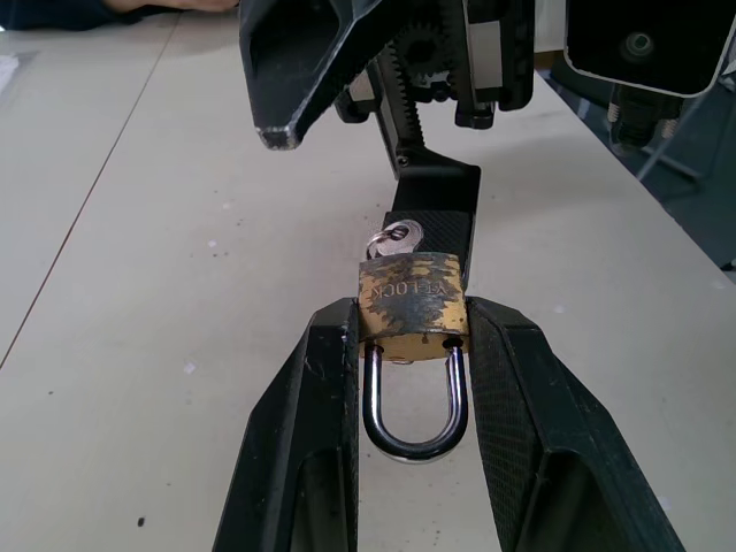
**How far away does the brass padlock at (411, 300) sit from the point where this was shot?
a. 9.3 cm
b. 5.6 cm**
a

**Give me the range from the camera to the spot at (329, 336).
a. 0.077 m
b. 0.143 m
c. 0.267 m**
a

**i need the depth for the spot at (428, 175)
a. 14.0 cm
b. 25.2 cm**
a

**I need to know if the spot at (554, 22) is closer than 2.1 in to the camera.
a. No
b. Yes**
a

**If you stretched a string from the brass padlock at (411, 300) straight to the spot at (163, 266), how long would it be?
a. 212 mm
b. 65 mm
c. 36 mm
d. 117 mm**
a

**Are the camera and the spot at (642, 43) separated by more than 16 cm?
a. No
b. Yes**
a

